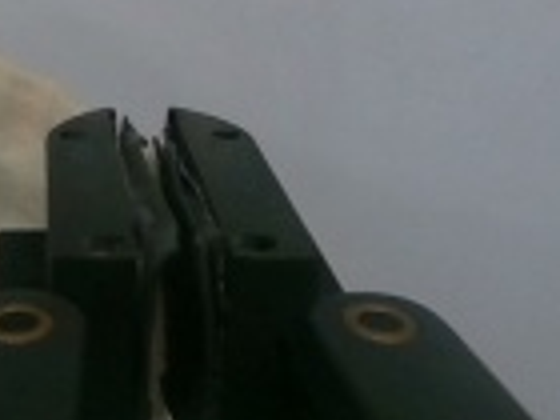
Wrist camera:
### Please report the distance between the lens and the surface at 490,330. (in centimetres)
17.6 cm, roughly.

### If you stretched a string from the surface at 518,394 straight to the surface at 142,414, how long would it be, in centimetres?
I get 10.4 cm.

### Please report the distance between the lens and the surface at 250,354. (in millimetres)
It's 81 mm away.

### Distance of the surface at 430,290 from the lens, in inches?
About 7.0 in.

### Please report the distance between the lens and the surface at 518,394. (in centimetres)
The depth is 17.1 cm.

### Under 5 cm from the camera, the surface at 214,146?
No

